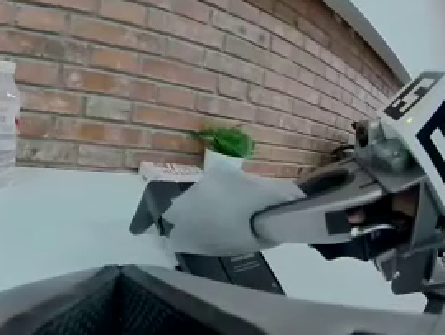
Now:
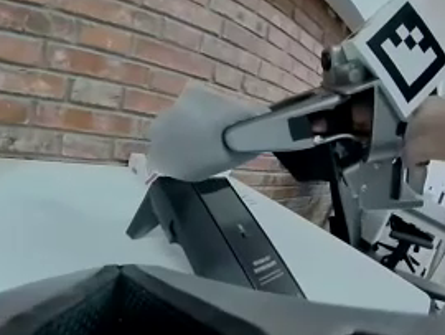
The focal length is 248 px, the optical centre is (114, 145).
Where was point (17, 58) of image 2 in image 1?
[36, 80]
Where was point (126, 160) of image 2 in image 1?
[136, 168]
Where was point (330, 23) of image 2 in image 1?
[336, 28]
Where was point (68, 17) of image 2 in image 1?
[80, 42]
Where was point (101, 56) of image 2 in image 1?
[111, 76]
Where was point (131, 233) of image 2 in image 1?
[132, 230]
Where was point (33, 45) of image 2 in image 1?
[51, 68]
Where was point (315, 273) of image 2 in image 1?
[305, 270]
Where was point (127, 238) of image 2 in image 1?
[130, 234]
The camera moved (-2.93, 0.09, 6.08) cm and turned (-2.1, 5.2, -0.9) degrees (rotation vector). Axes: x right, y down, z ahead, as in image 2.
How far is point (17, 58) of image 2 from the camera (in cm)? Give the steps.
In image 1: (36, 80)
Lens distortion: too large to triangulate
Depth by eye ≈ 44.4 cm
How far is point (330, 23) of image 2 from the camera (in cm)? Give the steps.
In image 1: (336, 28)
Lens distortion: too large to triangulate
Depth by eye ≈ 77.0 cm
